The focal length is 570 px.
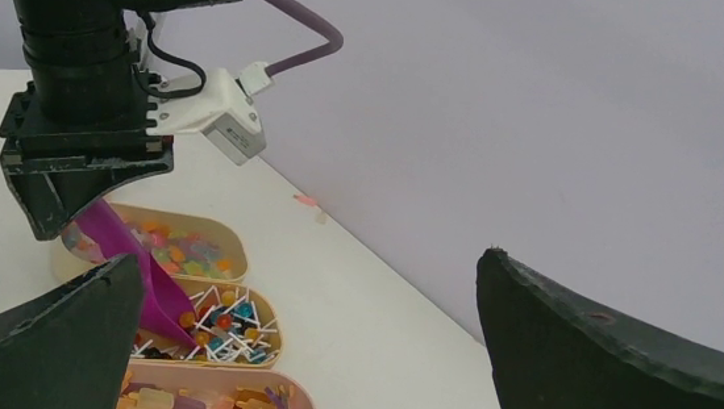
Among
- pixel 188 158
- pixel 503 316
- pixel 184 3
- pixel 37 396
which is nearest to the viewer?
pixel 37 396

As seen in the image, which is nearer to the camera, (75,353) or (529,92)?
(75,353)

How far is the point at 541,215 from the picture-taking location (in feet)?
2.26

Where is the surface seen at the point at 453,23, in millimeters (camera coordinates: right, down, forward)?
(110, -222, 702)

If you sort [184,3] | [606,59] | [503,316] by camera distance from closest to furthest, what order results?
[503,316]
[184,3]
[606,59]

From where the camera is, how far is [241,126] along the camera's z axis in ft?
1.15

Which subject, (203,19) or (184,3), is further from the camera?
(203,19)

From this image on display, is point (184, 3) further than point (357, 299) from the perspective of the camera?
No

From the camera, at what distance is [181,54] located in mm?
952

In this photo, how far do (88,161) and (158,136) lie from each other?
4.5cm

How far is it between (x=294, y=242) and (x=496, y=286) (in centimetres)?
61.9

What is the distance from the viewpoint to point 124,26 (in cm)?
31.6

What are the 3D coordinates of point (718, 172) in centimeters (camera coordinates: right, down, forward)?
(35.0, -3.2, 59.0)

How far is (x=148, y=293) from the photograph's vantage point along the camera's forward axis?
457 millimetres

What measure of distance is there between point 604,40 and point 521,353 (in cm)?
58.4

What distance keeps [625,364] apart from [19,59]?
37.48 inches

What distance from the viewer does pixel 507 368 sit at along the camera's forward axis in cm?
13.0

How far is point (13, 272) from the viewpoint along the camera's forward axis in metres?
0.49

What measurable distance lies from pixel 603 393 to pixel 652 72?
0.60 metres

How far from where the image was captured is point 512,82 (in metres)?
0.68

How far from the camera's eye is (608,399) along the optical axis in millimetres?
88

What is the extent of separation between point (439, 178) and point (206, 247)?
312 millimetres

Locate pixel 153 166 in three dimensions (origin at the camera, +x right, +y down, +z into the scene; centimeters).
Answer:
(-13.1, -2.4, 34.5)
